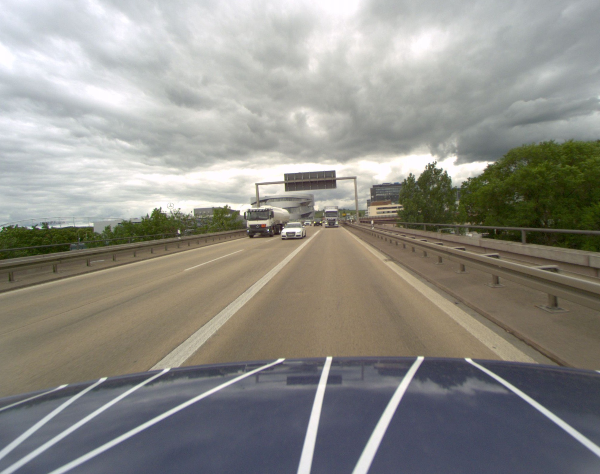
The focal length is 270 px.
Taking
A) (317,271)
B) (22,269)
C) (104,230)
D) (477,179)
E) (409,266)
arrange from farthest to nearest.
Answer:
(477,179) → (104,230) → (22,269) → (317,271) → (409,266)

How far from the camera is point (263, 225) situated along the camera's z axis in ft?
88.7

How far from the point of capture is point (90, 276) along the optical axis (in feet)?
36.5

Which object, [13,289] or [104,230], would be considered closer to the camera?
[13,289]

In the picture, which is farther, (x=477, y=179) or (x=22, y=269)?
(x=477, y=179)

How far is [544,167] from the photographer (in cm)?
3255

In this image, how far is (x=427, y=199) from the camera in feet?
115

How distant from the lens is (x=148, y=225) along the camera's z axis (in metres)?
34.9

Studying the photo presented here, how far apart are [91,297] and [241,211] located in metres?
27.9

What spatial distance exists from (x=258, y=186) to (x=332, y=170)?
11682 mm

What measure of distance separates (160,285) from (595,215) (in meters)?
45.9

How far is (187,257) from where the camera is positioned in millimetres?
14972

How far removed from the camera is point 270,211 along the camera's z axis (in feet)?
90.0

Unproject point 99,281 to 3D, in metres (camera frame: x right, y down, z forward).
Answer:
(-6.65, 1.46, 10.07)

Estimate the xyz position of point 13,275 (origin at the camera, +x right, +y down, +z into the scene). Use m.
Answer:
(-8.67, 1.14, 9.48)

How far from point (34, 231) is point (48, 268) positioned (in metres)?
42.0

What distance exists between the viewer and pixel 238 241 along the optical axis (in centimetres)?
2511

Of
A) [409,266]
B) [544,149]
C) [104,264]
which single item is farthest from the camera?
[544,149]

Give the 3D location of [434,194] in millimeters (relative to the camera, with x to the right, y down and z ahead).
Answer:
(18870, -5961, 35489)

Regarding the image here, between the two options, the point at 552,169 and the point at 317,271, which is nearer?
the point at 317,271

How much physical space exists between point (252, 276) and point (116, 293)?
3510 millimetres

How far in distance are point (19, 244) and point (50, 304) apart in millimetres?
44313

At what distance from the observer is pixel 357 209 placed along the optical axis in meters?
40.3
